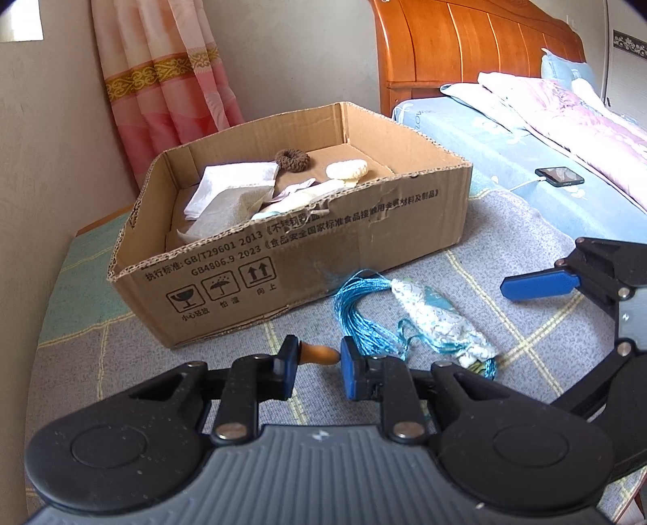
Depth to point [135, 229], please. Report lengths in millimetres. Roughly 194 millimetres from the viewpoint.
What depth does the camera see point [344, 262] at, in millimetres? Approximately 198 millimetres.
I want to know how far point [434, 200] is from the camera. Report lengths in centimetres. Roughly 19.0 centimetres.
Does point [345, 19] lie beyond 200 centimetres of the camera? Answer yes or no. No.
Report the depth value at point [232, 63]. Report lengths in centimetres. Somewhere near 88.0 centimetres.
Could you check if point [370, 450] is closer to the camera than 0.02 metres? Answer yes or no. No.
